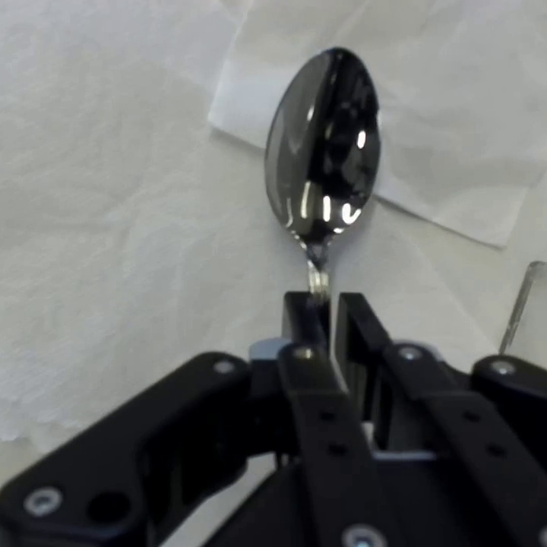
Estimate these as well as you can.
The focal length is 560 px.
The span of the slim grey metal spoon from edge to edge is 1.3 inches.
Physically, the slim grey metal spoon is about 2.5 inches in length.
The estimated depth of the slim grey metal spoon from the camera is 6.3 inches.
